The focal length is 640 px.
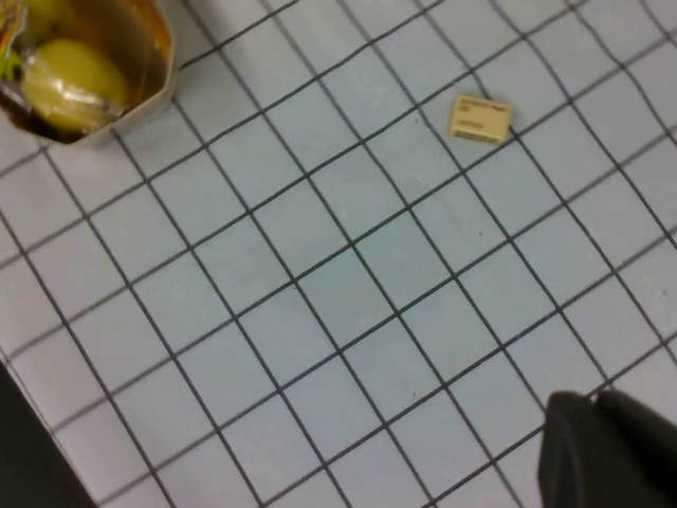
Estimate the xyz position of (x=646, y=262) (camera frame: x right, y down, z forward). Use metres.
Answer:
(0.191, -0.003, 0.398)

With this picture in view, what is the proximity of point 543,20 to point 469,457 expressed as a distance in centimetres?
28.1

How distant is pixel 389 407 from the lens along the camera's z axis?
1.238 feet

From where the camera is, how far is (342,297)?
1.269 feet

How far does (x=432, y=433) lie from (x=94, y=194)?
24.7 cm

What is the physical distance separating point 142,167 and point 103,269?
0.217ft

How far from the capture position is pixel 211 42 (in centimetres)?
41.0

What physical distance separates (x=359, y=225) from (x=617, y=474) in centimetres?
31.3

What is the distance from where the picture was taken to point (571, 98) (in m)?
0.414

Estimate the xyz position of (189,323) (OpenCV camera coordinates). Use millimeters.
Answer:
(-87, 33, 381)

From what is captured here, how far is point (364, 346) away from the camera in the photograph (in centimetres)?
38.2

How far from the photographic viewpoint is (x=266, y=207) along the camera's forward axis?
394 millimetres

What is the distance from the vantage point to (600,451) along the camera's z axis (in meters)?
0.092

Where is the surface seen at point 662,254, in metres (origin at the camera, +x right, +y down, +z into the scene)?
(0.201, -0.008, 0.399)

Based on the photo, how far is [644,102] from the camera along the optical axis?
415 mm

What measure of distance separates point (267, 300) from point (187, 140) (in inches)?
4.37

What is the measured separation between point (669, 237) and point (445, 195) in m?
0.141

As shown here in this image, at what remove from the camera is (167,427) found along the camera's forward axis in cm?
37.1
